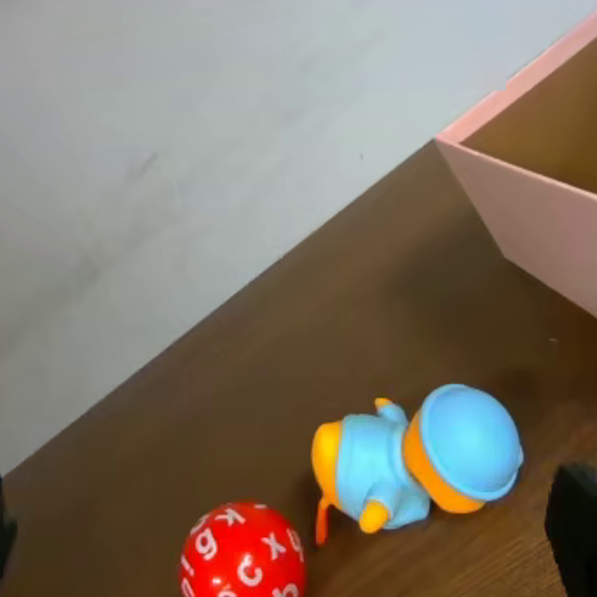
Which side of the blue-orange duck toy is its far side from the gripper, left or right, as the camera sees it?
right
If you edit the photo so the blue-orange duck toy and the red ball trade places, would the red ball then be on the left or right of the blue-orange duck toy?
right
